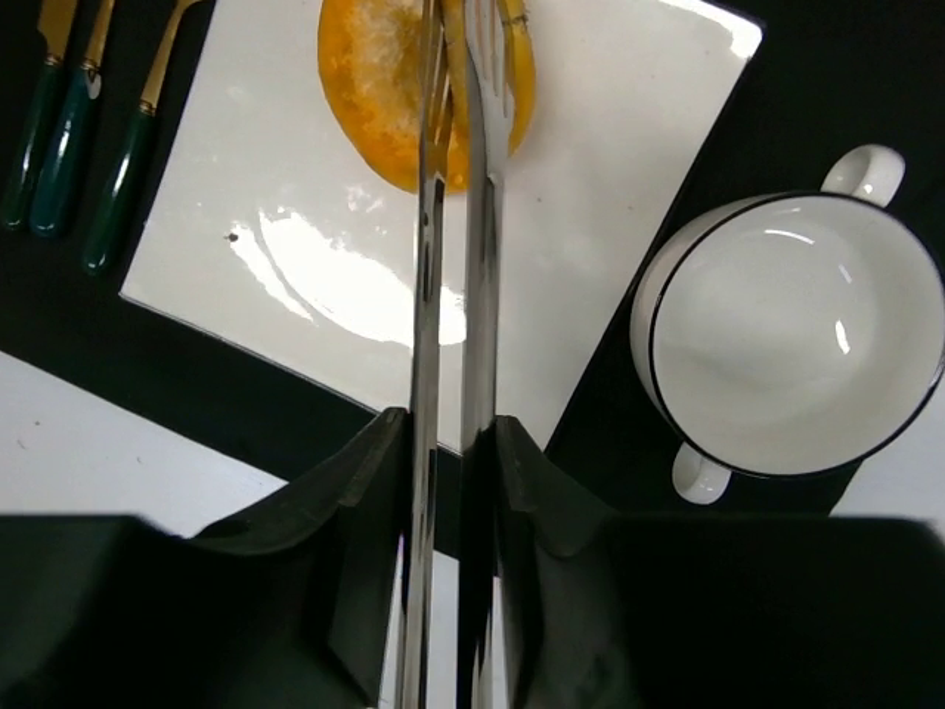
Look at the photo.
fingertip-to-plate at (276, 247) distance: 156 mm.
